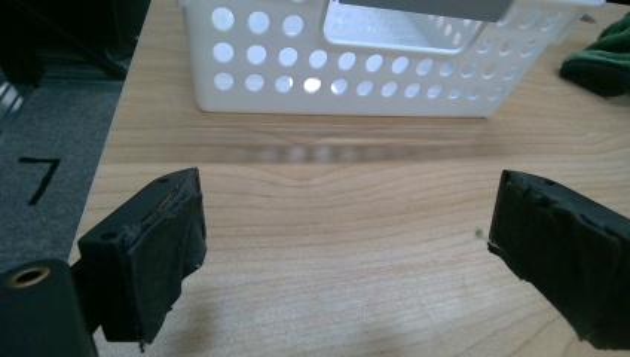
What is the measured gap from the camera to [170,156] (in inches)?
5.88

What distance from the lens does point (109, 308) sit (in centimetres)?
6.3

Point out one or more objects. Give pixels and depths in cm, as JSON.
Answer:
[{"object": "toy", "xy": [605, 63], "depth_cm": 27.3}, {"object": "white basket", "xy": [372, 73], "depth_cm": 17.1}]

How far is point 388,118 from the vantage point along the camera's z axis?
0.659 feet

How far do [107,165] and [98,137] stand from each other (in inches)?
38.27

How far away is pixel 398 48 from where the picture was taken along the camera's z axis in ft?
0.53

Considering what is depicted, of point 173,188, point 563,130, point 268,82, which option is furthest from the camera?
point 563,130

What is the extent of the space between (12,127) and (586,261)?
1.25m

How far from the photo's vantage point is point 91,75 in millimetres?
1109

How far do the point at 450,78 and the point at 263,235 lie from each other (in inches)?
5.43

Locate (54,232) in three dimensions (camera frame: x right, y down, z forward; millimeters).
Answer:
(-597, 123, 731)

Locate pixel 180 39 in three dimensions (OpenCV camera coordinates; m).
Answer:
(-0.091, -0.094, 0.217)

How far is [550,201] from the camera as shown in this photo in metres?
0.07

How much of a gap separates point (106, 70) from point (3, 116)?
314 millimetres

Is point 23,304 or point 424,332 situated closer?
point 23,304

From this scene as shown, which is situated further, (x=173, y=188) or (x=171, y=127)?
(x=171, y=127)

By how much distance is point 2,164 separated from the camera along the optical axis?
2.700ft

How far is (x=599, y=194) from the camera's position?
191 millimetres
